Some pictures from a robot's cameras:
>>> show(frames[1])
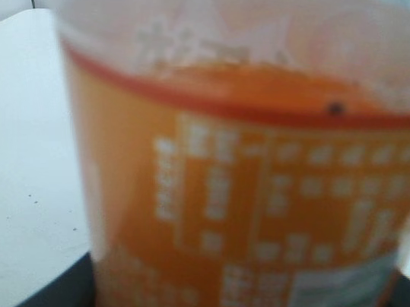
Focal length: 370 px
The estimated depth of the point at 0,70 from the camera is 0.40 m.
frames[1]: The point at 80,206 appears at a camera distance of 0.25 m.
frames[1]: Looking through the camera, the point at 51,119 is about 0.33 m away.
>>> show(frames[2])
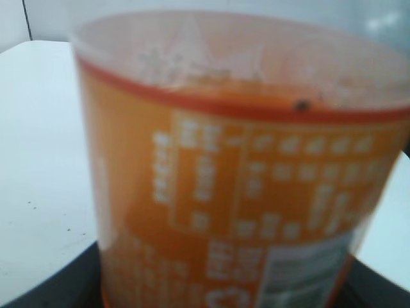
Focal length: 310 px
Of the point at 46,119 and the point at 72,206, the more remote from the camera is the point at 46,119.
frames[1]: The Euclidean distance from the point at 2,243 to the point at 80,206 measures 0.05 m.
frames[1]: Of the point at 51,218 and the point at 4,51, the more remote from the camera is the point at 4,51.
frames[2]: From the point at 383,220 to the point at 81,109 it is 0.32 m.
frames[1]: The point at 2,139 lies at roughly 0.30 m from the camera.
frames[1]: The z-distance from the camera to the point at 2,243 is 0.22 m.
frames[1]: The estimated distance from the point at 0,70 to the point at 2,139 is 0.14 m.
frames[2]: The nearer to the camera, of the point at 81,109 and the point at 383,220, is the point at 383,220.
